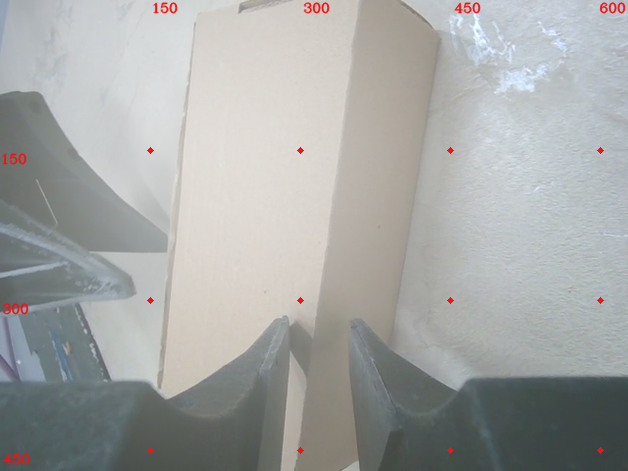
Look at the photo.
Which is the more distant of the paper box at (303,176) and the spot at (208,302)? The spot at (208,302)
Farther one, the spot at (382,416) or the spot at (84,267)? The spot at (84,267)
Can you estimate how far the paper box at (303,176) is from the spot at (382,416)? 9.4 centimeters
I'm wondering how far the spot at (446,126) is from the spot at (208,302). 12.2 centimeters
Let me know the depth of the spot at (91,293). 22.1 centimeters
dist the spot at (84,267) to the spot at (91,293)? 1.5 centimeters
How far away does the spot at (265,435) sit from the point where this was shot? 8.4 centimeters
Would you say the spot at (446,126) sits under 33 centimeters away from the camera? Yes
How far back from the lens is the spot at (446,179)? 16.7 centimeters
